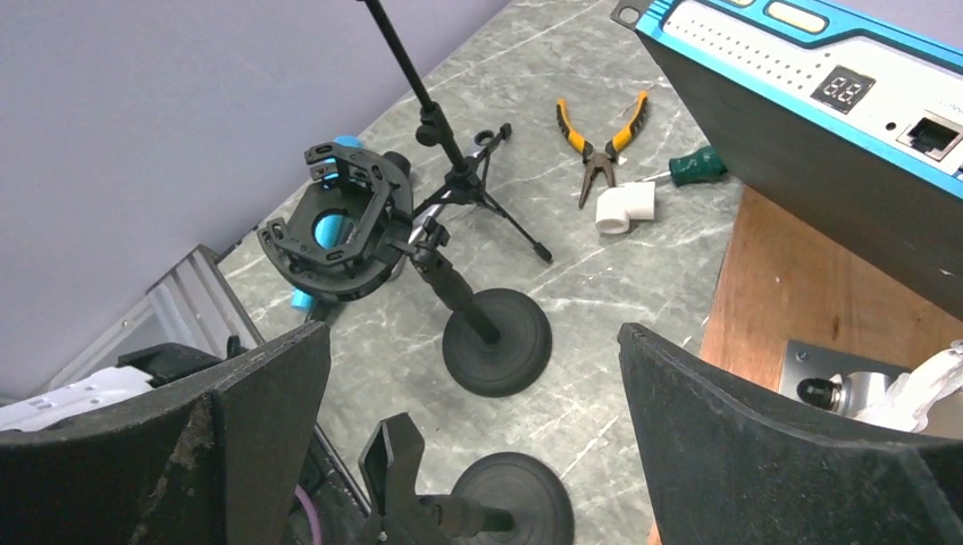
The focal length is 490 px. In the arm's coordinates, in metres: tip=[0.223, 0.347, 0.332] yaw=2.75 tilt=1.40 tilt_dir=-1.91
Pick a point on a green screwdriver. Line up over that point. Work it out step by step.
Green screwdriver: pixel (696, 167)
Spot straight below the gripper: (595, 473)
Offset right in the picture ≈ 0.132 m
Offset up in the picture ≈ 0.277 m
Picture right, in the arm's axes = (cos(yaw), sin(yaw)) = (cos(2.75), sin(2.75)) = (-0.924, 0.382)
Picture up, in the arm's axes = (-sin(yaw), cos(yaw)) = (-0.382, -0.924)
Move = offset right × picture right + offset up × picture up = 0.132 × (-0.924, 0.382) + 0.277 × (-0.382, -0.924) = (-0.228, -0.206) m
Target = tip + move = (0.223, 0.347) + (-0.228, -0.206) = (-0.005, 0.141) m
Distance to move = √((-0.228)² + (-0.206)²) = 0.307 m
Lined up before the move (within 0.02 m)? 0.307 ≥ 0.02, so no
